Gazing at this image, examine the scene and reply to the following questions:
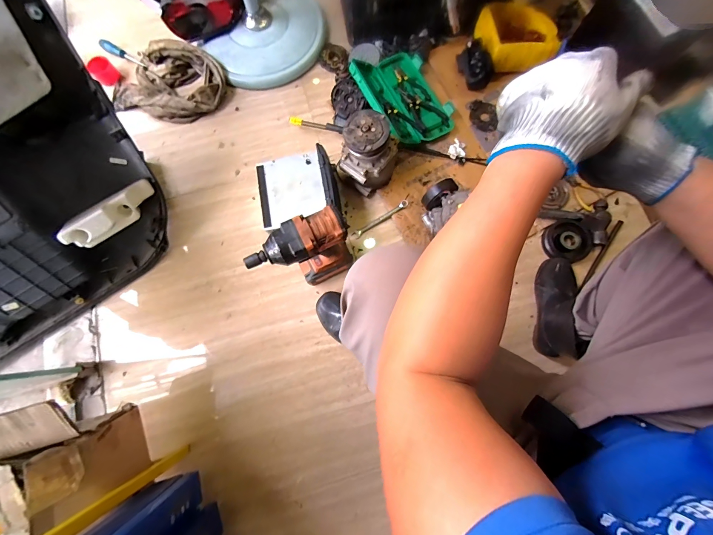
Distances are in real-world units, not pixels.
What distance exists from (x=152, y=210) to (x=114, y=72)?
536 millimetres

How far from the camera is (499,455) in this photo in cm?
17.7

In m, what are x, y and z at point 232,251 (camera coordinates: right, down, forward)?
(-0.334, -0.044, 0.851)

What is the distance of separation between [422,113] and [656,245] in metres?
0.674

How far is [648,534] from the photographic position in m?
0.162

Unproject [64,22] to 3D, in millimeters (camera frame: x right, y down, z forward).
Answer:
(-972, -816, 1055)

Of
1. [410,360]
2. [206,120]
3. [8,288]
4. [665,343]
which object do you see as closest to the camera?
[410,360]

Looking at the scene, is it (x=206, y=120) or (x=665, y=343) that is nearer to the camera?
(x=665, y=343)

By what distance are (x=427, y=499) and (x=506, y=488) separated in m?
0.041

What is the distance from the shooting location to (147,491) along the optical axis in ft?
1.981

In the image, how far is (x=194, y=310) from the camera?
0.818m

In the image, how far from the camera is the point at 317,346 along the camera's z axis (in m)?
0.784

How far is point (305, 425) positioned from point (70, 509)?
413 millimetres

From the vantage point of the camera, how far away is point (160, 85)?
0.936m

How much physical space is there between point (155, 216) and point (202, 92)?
39.1 cm

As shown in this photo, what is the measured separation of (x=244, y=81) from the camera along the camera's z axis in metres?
0.952

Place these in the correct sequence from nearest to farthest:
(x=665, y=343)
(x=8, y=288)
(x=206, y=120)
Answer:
(x=665, y=343) → (x=8, y=288) → (x=206, y=120)

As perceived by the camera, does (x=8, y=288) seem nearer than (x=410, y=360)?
No

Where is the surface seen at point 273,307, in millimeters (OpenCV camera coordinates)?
(-214, 104, 811)

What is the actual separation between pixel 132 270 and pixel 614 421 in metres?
1.010

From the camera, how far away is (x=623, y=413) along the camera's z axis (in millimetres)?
330

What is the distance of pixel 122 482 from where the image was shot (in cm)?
57.3

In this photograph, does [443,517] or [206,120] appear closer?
[443,517]
